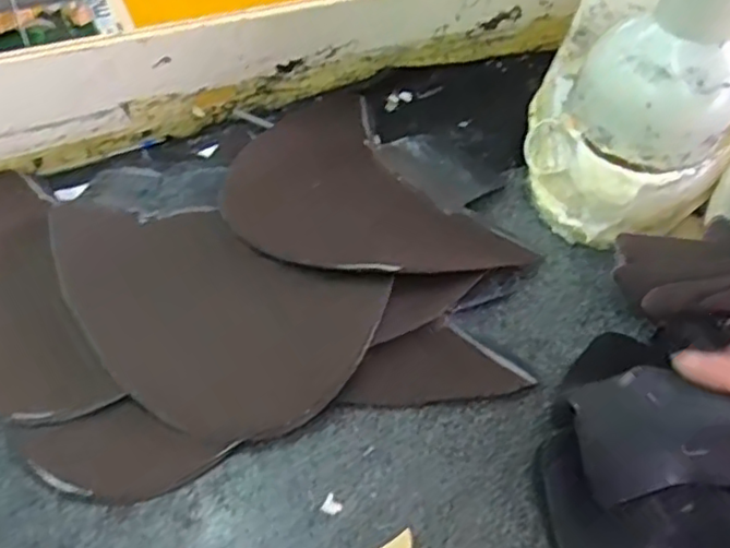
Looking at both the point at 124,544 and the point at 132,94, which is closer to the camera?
the point at 124,544

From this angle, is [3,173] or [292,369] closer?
[292,369]

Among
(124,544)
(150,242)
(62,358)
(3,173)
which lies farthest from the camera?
(3,173)

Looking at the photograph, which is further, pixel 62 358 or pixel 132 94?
pixel 132 94

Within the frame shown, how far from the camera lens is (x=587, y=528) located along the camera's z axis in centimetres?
33.8

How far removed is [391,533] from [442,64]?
391mm

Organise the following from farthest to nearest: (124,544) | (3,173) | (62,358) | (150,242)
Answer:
(3,173) > (150,242) > (62,358) > (124,544)

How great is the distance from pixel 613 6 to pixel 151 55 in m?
0.304

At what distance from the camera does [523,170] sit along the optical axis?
19.16 inches

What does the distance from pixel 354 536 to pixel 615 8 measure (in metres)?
0.366

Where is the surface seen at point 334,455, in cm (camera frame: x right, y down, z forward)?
(-1.6, 9.2, 35.0)

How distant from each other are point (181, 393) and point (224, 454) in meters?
0.038

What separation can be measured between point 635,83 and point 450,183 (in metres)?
0.132

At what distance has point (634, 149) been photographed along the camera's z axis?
405 millimetres

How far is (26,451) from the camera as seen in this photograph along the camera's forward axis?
33.1 centimetres

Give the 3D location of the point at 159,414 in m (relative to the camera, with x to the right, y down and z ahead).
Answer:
(-0.102, 0.070, 0.343)

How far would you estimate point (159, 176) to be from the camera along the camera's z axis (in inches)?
17.14

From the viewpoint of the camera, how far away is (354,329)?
37.5 centimetres

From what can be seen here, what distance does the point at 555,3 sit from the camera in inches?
23.06

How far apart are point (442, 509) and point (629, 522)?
92 millimetres

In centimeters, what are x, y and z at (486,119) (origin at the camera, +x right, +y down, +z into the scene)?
(9.5, -12.2, 54.9)

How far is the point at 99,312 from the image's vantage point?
0.361 metres

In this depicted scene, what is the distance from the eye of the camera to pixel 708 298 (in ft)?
1.294
